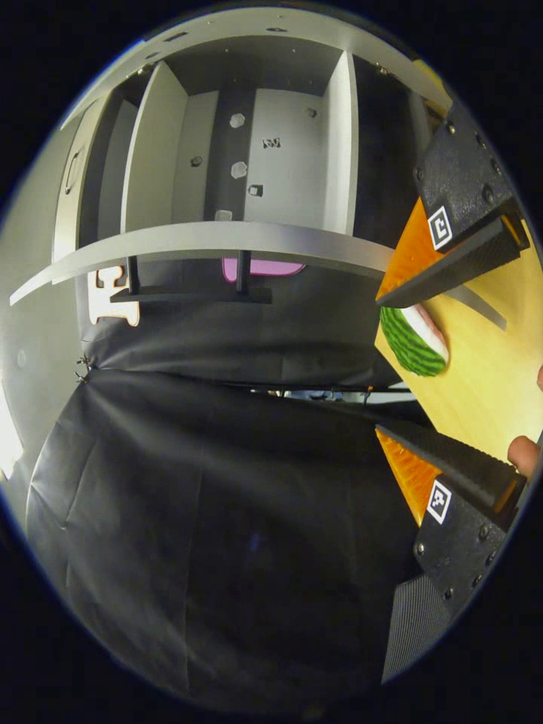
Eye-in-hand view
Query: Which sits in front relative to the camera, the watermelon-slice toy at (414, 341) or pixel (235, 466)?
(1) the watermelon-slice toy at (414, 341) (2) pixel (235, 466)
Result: 1
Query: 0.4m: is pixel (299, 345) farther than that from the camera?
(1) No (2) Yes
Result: 2
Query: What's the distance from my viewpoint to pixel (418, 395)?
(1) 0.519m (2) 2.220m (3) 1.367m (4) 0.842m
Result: 1
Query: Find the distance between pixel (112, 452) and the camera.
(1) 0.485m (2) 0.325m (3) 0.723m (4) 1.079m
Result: 1
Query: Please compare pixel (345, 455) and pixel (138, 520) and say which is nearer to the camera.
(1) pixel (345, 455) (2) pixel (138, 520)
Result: 2
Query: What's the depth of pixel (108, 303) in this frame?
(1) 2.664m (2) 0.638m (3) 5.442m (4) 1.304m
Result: 2
